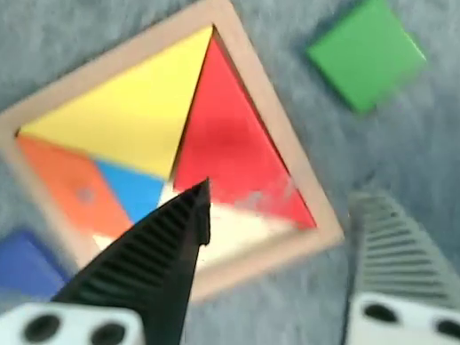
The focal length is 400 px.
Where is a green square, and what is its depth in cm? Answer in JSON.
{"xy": [366, 52], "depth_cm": 16.2}
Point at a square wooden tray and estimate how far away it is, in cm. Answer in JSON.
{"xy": [263, 100], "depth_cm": 17.1}
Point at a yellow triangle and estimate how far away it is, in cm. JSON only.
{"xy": [132, 109], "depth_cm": 17.3}
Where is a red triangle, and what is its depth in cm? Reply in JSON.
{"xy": [230, 140], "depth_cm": 17.5}
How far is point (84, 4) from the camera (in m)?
0.172
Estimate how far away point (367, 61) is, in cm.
16.3
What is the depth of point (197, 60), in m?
0.166
